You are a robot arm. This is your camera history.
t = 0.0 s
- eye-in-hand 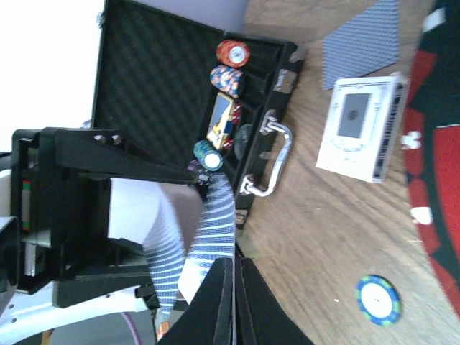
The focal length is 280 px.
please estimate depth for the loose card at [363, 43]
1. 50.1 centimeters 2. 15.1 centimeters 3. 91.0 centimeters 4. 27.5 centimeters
4
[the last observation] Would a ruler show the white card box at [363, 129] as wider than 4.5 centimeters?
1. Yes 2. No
1
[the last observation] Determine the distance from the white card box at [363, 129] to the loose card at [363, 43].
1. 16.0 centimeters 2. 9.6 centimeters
2
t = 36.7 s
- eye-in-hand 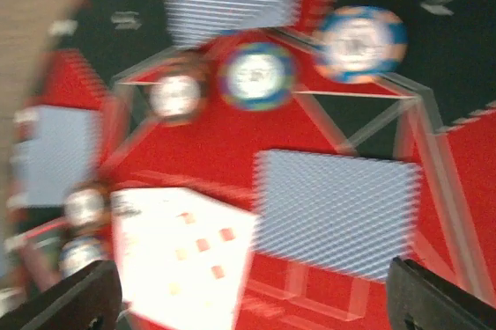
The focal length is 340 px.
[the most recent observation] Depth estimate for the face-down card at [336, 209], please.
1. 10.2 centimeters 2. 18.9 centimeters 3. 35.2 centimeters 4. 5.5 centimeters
2
